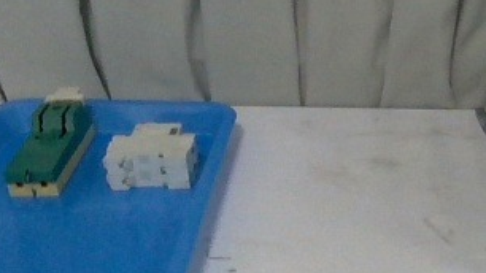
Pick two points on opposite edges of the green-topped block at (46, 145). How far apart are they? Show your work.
Actual span ≈ 5.5 cm
Endpoints: (27, 136), (78, 161)
Span in the image = √((78 - 27)² + (161 - 136)²) = 57 px
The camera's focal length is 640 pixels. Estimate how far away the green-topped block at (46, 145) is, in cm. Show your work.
Distance = focal length · actual span / span in the image = 640 · 5.5 / 57 = 61.8 cm
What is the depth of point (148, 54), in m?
0.692
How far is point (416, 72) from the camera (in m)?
0.703
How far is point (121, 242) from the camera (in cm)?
52.1
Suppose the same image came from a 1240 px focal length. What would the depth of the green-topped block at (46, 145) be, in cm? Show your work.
Distance = focal length · actual span / span in the image = 1240 · 5.5 / 57 = 119.6 cm
